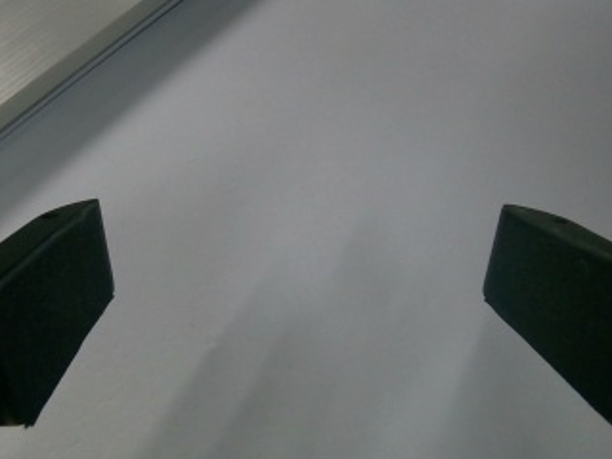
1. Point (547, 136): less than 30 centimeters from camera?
yes
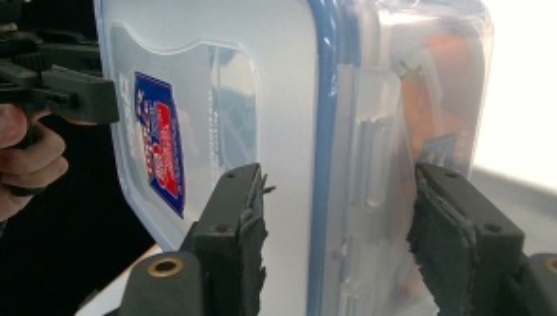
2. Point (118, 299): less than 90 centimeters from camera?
yes
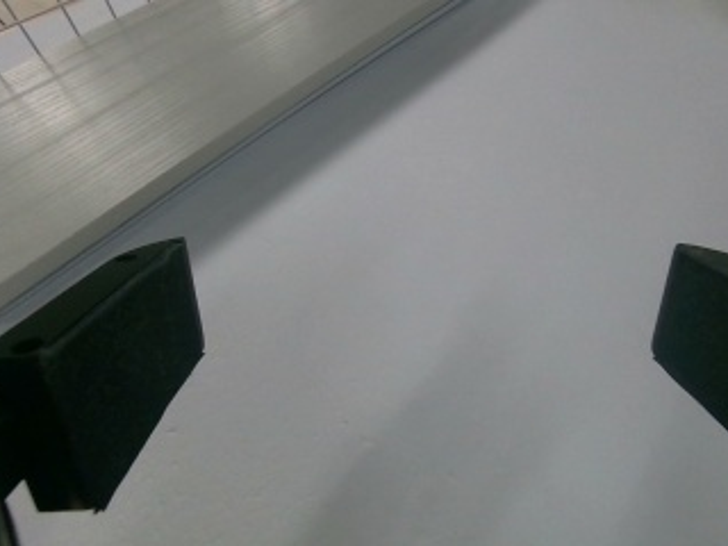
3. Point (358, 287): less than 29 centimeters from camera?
yes
